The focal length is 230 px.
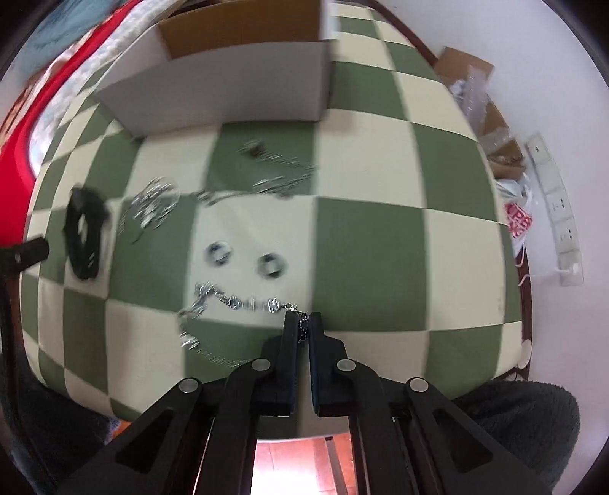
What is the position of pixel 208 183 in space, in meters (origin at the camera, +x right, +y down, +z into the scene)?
(-0.065, -0.052, 0.146)

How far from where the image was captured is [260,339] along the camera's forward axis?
0.129 meters

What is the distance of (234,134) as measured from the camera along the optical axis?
0.153 m

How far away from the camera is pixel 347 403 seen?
2.57 inches

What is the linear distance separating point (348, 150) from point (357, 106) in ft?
0.166

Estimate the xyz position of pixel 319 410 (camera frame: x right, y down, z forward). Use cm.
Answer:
(0.5, 5.0, 6.6)

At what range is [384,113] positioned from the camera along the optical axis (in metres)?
0.158

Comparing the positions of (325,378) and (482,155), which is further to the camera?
(482,155)

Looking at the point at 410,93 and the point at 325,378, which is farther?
the point at 410,93

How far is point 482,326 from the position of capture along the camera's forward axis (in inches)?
5.06

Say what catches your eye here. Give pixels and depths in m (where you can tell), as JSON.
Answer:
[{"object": "silver chain", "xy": [236, 303]}, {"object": "checkered tabletop", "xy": [381, 244], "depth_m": 0.139}]

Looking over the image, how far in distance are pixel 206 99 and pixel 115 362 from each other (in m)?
0.207

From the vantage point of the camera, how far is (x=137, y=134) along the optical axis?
0.151 metres

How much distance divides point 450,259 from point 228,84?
0.189 meters

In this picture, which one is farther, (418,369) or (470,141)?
(470,141)

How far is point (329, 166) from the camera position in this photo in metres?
0.148

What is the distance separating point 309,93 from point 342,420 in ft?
0.694

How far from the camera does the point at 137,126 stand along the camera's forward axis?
0.141 metres
